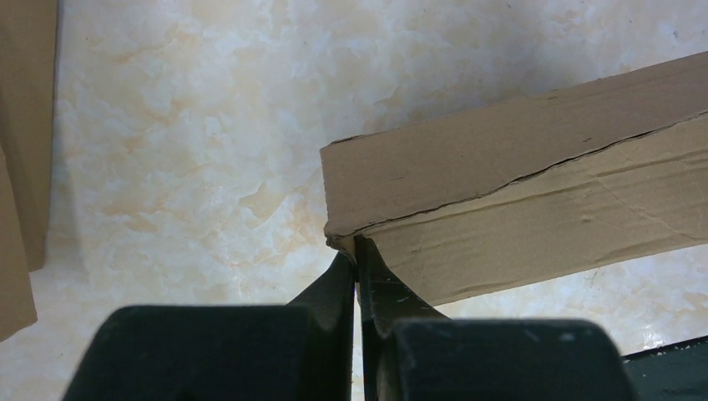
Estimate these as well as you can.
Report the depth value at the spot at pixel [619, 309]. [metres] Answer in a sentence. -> The estimated depth of the spot at pixel [619, 309] from the camera is 0.360 m.
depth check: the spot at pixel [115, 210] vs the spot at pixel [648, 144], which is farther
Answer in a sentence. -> In terms of distance to the camera, between the spot at pixel [115, 210] and the spot at pixel [648, 144] the larger belongs to the spot at pixel [115, 210].
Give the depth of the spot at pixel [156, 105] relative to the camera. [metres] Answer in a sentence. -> The spot at pixel [156, 105] appears at a camera distance of 0.313 m.
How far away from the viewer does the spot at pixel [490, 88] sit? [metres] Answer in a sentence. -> Seen from the camera, the spot at pixel [490, 88] lies at a depth of 0.323 m.
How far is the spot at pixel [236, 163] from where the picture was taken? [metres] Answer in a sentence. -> The distance between the lens and the spot at pixel [236, 163] is 0.323 m.
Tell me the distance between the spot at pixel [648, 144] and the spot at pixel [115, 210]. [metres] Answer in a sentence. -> The real-world distance between the spot at pixel [648, 144] and the spot at pixel [115, 210] is approximately 0.386 m.
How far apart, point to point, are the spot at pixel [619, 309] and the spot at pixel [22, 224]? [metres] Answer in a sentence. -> The spot at pixel [619, 309] and the spot at pixel [22, 224] are 0.554 m apart.
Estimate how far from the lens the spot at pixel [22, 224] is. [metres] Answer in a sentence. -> The z-distance from the camera to the spot at pixel [22, 224] is 0.296 m.
